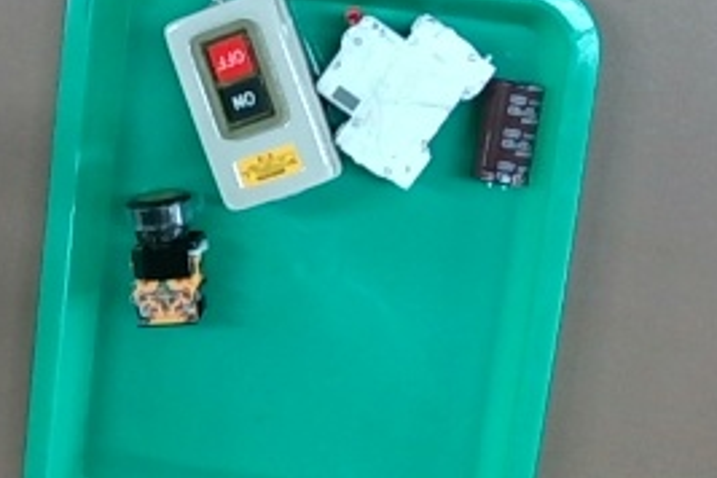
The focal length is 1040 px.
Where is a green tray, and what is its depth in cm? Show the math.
Pixel: (291, 431)
Opposite edges: (44, 241), (563, 306)
Size in pixels = sqrt((563 - 44)^2 + (306 - 241)^2) = 523 px
Physical size ≈ 26.4 cm
Distance from the camera = focal length * physical size / size in pixels = 1040 * 26.4 / 523 = 52.5 cm
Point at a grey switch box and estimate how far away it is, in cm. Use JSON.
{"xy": [245, 103], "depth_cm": 49.2}
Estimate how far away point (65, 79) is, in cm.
52.5
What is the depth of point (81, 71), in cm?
52.3
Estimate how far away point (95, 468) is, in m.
0.58
